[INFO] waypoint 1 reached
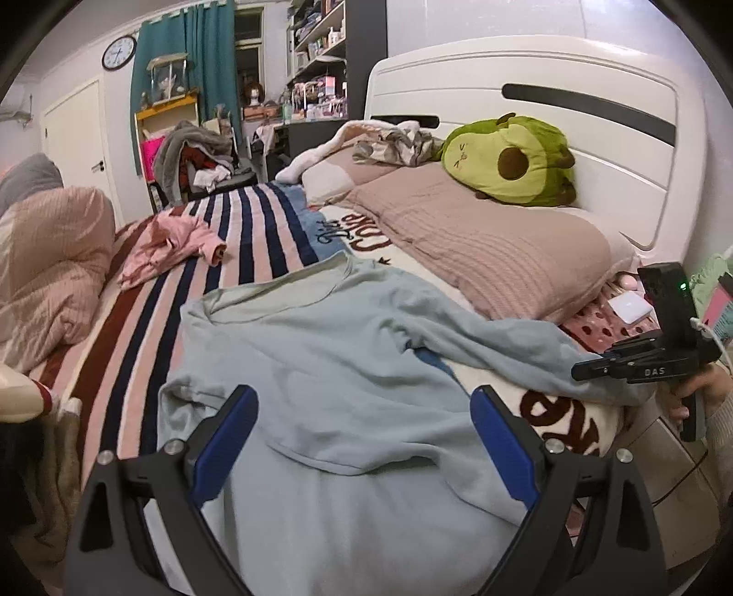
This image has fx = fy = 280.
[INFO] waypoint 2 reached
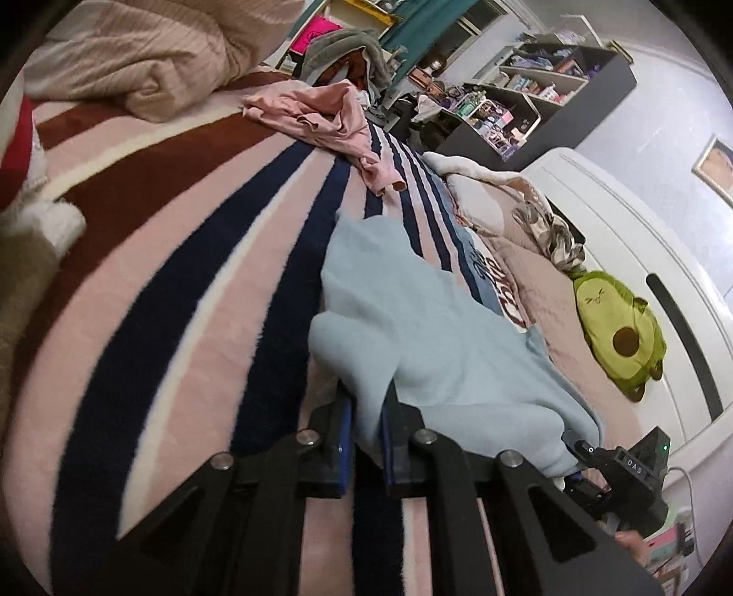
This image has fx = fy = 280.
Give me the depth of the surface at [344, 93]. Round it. 0.38 m
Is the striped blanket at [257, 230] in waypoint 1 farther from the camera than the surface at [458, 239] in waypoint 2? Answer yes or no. yes
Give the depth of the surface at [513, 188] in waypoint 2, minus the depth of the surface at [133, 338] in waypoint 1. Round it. 0.53 m
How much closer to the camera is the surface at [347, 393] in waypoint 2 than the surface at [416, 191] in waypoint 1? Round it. 0.53 m
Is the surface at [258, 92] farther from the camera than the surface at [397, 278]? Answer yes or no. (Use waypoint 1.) yes
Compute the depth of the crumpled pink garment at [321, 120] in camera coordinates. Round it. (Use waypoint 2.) 0.37 m
